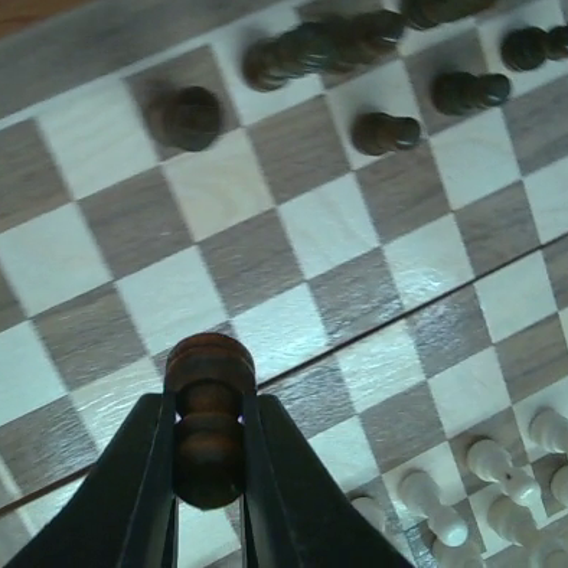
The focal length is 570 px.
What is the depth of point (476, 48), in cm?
19.9
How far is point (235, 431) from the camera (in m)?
0.085
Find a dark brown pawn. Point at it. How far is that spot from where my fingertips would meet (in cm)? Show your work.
Where the fingertips would meet: pixel (210, 428), depth ≈ 9.5 cm
Dark brown pawn: pixel (379, 134), depth ≈ 17.8 cm
Forward = object depth - fingertip depth = 17.8 - 9.5 = 8.3 cm
Right of the fingertips ≈ 5.4 cm
Down from the fingertips ≈ -6.3 cm
Distance = sqrt(forward^2 + right^2 + down^2) = sqrt(8.3^2 + 5.4^2 + (-6.3)^2) = 11.7 cm
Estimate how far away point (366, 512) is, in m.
0.219
